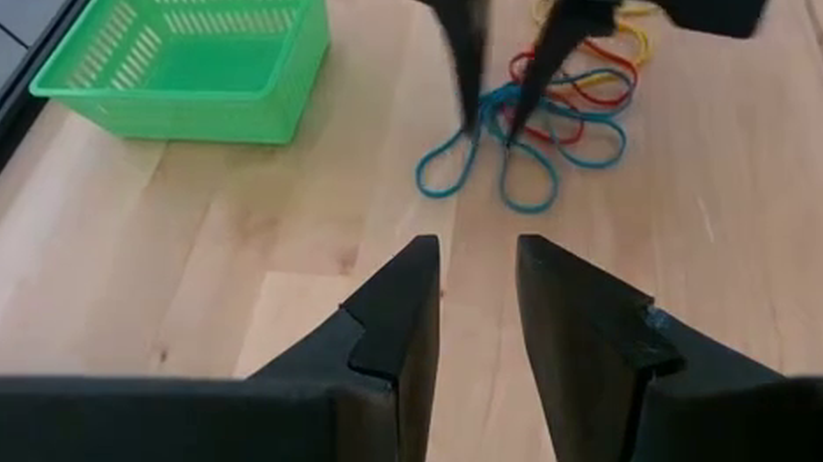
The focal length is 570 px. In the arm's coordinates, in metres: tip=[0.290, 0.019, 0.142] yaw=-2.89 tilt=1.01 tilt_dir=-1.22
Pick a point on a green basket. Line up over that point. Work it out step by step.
Green basket: at (189, 53)
Where the gripper would land: (513, 443)
Error right in the picture ≈ -0.200 m
Error up in the picture ≈ 0.253 m
Picture right, in the arm's axes = (cos(yaw), sin(yaw)) = (cos(-2.89), sin(-2.89)) = (-0.969, -0.249)
Picture up, in the arm's axes = (-sin(yaw), cos(yaw)) = (0.249, -0.969)
Move = error right · picture right + error up · picture up = -0.200 · (-0.969, -0.249) + 0.253 · (0.249, -0.969) = (0.257, -0.195) m
Target = tip + move = (0.290, 0.019) + (0.257, -0.195) = (0.547, -0.176) m
Distance to move = √(0.257² + (-0.195)²) = 0.323 m
Lined up before moving (within 0.02 m)? 0.323 ≥ 0.02, so no
